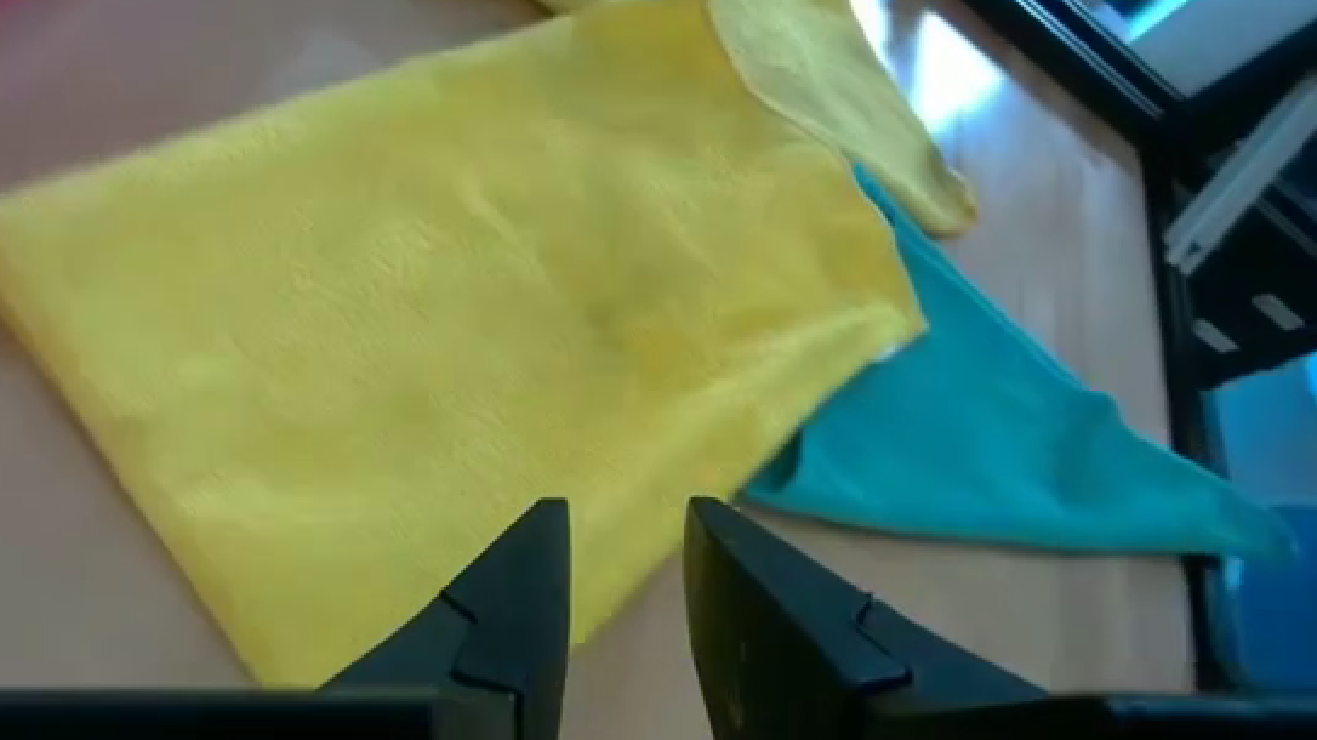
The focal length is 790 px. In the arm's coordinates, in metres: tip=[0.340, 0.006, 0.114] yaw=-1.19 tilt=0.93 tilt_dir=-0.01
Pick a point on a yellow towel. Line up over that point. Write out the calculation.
Yellow towel: at (505, 277)
Going straight down, the gripper lands at: (384, 672)
Offset right in the picture ~ 0.027 m
Offset up in the picture ~ 0.131 m
Picture right, in the arm's axes = (cos(yaw), sin(yaw)) = (cos(-1.19), sin(-1.19)) = (0.372, -0.928)
Picture up, in the arm's axes = (-sin(yaw), cos(yaw)) = (0.928, 0.372)
Move = offset right * picture right + offset up * picture up = 0.027 * (0.372, -0.928) + 0.131 * (0.928, 0.372) = (0.132, 0.024) m
Goal = tip + move = (0.340, 0.006) + (0.132, 0.024) = (0.472, 0.030) m
Distance to move = sqrt(0.132**2 + 0.024**2) = 0.134 m
Lined up before the move (within 0.02 m)? 0.134 >= 0.02, so no
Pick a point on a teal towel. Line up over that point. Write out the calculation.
Teal towel: at (964, 447)
Going straight down, the gripper lands at: (384, 672)
Offset right in the picture ~ 0.238 m
Offset up in the picture ~ 0.107 m
Picture right, in the arm's axes = (cos(yaw), sin(yaw)) = (cos(-1.19), sin(-1.19)) = (0.372, -0.928)
Picture up, in the arm's axes = (-sin(yaw), cos(yaw)) = (0.928, 0.372)
Move = offset right * picture right + offset up * picture up = 0.238 * (0.372, -0.928) + 0.107 * (0.928, 0.372) = (0.188, -0.181) m
Goal = tip + move = (0.340, 0.006) + (0.188, -0.181) = (0.528, -0.175) m
Distance to move = sqrt(0.188**2 + (-0.181)**2) = 0.261 m
Lined up before the move (within 0.02 m)? 0.261 >= 0.02, so no
